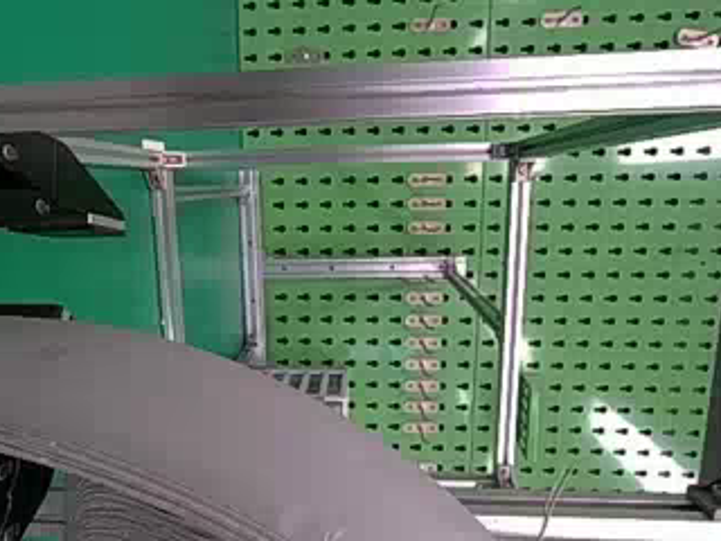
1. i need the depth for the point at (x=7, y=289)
32.3 cm
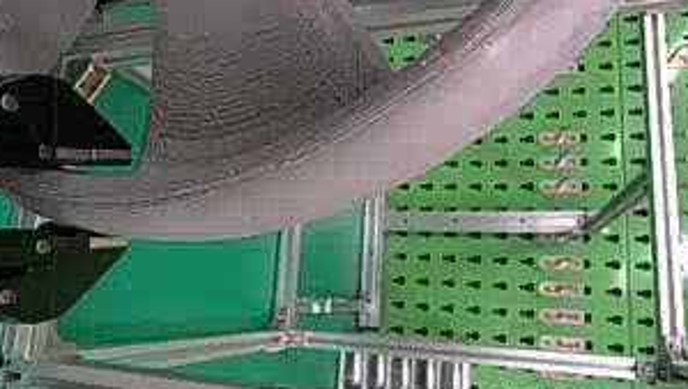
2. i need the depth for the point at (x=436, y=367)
85.8 cm
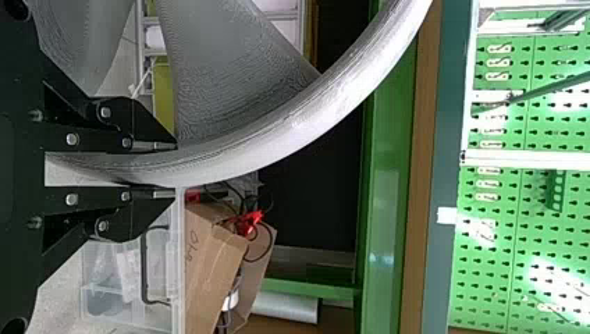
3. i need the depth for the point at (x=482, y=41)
110.3 cm
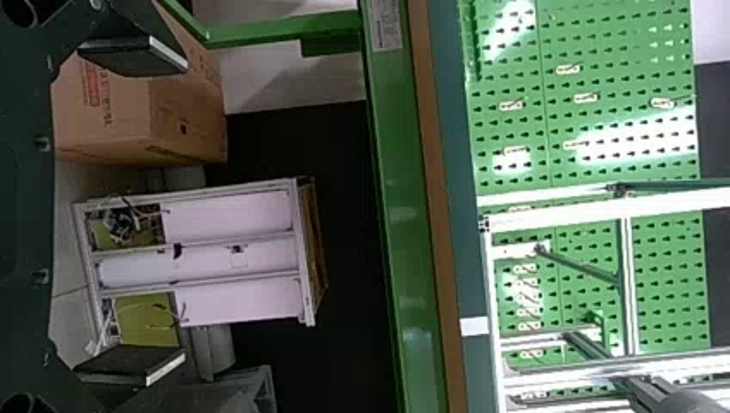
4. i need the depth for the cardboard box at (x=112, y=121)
73.5 cm
